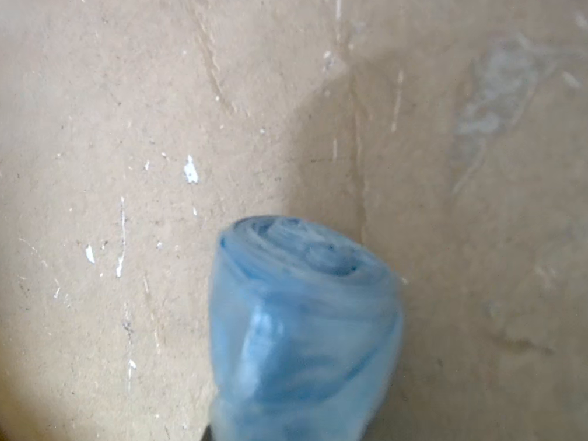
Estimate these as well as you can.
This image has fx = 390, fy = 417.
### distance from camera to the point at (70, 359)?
Approximately 17.8 cm

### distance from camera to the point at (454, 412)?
Approximately 8.9 cm

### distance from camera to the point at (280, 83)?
Approximately 10.7 cm

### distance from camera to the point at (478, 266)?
Approximately 8.5 cm

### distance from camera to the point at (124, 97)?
Approximately 14.4 cm

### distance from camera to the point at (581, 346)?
Approximately 7.7 cm

